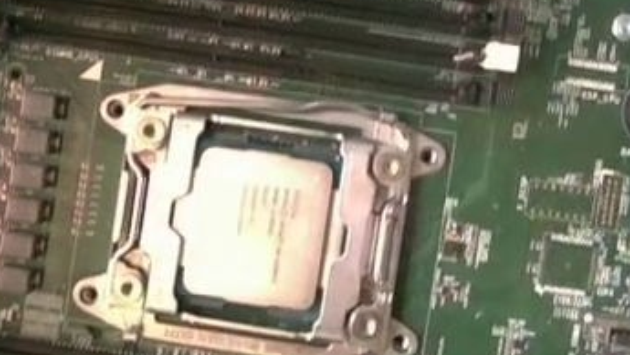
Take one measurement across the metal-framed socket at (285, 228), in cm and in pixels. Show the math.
Real span ≈ 8.5 cm
Endpoints: (117, 204), (401, 246)
Span in pixels = √((401 - 117)² + (246 - 204)²) = 287 px
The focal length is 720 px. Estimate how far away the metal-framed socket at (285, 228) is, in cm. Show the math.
Distance = focal length · real span / span in pixels = 720 · 8.5 / 287 = 21.3 cm
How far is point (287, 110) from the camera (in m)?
0.217
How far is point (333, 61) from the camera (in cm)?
21.7
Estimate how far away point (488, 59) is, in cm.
20.2
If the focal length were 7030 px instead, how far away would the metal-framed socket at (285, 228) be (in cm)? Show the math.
Distance = focal length · real span / span in pixels = 7030 · 8.5 / 287 = 208.2 cm
